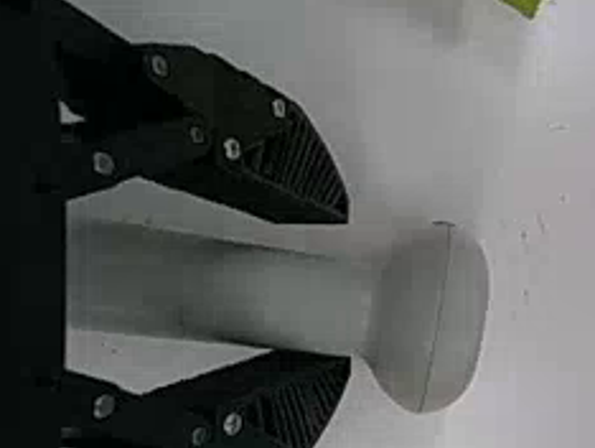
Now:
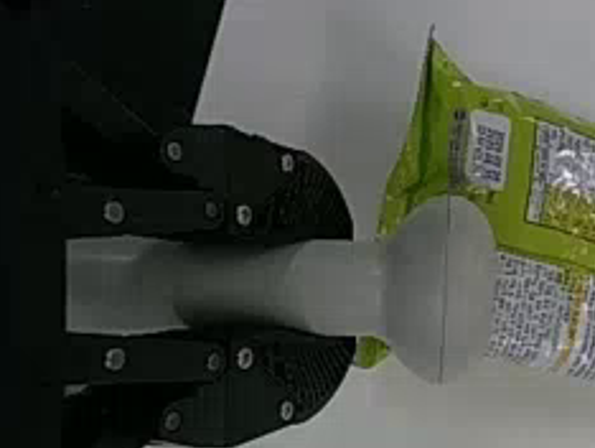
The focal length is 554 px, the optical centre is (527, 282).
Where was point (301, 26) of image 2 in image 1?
out of view
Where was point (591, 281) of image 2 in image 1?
out of view
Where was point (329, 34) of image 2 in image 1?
out of view
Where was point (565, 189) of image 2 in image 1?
out of view
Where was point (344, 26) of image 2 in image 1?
out of view
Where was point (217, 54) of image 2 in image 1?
out of view
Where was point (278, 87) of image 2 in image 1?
out of view
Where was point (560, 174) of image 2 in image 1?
out of view
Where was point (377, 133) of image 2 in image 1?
out of view
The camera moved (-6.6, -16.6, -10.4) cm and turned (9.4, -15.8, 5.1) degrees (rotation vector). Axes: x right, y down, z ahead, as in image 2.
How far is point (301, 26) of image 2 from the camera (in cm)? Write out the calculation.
Match in image 1: out of view, so can't triangulate
Depth by eye ≈ 30.1 cm
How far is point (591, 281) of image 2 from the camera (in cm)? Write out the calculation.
Match in image 1: out of view, so can't triangulate
Depth by eye ≈ 28.7 cm
